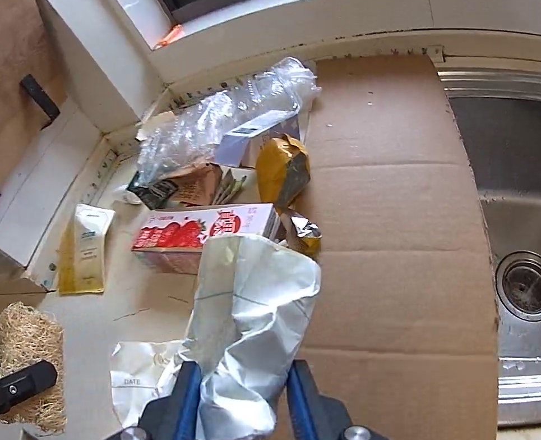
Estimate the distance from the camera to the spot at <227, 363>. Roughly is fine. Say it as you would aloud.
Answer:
ten centimetres
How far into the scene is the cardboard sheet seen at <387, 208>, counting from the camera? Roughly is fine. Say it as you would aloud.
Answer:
twenty-seven centimetres
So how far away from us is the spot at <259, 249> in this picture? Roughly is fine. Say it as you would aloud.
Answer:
twelve centimetres
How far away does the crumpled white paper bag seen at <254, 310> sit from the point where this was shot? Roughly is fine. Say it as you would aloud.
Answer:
eleven centimetres
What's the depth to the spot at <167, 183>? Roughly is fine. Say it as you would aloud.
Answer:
thirty-five centimetres
